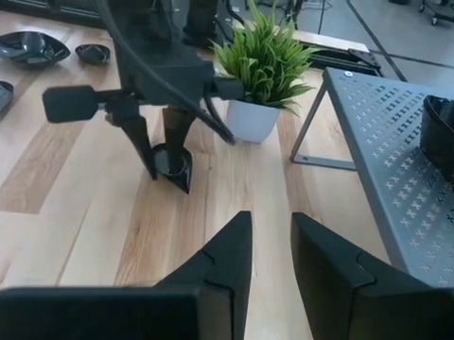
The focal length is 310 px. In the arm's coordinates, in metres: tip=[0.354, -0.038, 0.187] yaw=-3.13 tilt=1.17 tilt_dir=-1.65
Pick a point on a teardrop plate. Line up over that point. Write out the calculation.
Teardrop plate: pixel (173, 167)
Spot straight below the gripper: below the picture
Offset right in the picture ≈ -0.054 m
Offset up in the picture ≈ 0.186 m
Picture right, in the arm's axes = (cos(yaw), sin(yaw)) = (cos(-3.13), sin(-3.13)) = (-1.000, -0.012)
Picture up, in the arm's axes = (-sin(yaw), cos(yaw)) = (0.012, -1.000)
Move = offset right × picture right + offset up × picture up = -0.054 × (-1.000, -0.012) + 0.186 × (0.012, -1.000) = (0.056, -0.185) m
Goal = tip + move = (0.354, -0.038) + (0.056, -0.185) = (0.410, -0.223) m
Length of the move = √(0.056² + (-0.185)²) = 0.193 m
Already lined up (within 0.02 m)? 0.193 ≥ 0.02, so no
